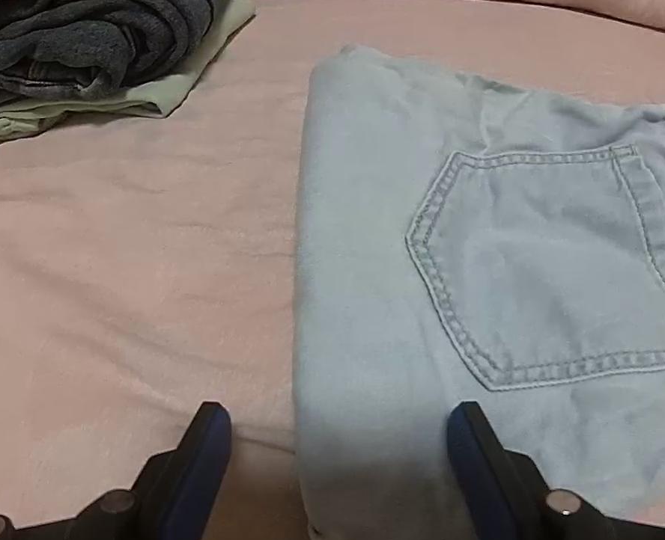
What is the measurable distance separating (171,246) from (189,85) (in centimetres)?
15.0

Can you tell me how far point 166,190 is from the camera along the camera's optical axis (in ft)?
0.708

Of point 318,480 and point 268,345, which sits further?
point 268,345

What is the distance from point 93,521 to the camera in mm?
65

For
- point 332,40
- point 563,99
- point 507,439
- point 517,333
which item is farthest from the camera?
point 332,40

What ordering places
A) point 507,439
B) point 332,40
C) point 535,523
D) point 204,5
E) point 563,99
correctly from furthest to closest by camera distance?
point 332,40 → point 204,5 → point 563,99 → point 507,439 → point 535,523

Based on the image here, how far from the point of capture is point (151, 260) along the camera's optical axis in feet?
0.610

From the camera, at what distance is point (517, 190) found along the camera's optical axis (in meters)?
0.167

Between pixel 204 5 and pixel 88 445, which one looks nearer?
pixel 88 445

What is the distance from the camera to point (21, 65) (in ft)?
0.758

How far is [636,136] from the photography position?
0.557ft

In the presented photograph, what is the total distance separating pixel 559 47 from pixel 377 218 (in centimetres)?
29.0

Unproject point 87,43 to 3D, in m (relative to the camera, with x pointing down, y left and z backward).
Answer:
(-0.136, 0.145, -0.222)

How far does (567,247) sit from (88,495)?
0.186m

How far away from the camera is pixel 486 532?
0.078 metres

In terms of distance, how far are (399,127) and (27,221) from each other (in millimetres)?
198

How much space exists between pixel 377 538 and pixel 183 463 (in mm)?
50

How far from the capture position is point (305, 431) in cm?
11.6

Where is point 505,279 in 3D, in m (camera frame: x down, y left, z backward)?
(0.003, -0.057, -0.143)

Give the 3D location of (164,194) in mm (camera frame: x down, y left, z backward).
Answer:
(-38, 82, -214)

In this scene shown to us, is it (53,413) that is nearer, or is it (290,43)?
(53,413)

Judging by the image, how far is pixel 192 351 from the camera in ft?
0.513

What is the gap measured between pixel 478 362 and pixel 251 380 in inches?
2.87
